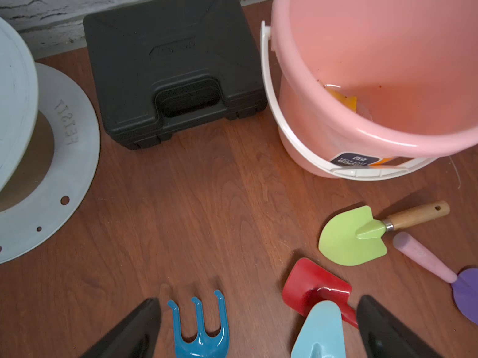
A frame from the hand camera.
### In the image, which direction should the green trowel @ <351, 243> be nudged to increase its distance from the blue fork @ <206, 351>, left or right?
right

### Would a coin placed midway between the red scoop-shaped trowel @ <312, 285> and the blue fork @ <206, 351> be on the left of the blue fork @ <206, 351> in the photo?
no

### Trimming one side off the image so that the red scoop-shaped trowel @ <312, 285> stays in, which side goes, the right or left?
left

